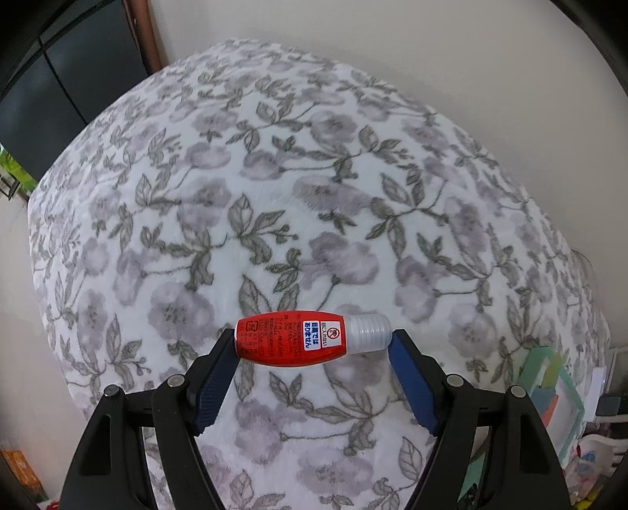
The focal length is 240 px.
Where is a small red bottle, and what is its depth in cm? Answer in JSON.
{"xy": [299, 337], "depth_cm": 10.6}
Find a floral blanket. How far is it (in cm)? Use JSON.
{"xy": [256, 177], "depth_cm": 24.2}
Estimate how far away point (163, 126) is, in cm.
27.2
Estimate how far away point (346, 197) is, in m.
0.237
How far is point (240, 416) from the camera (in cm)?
17.4
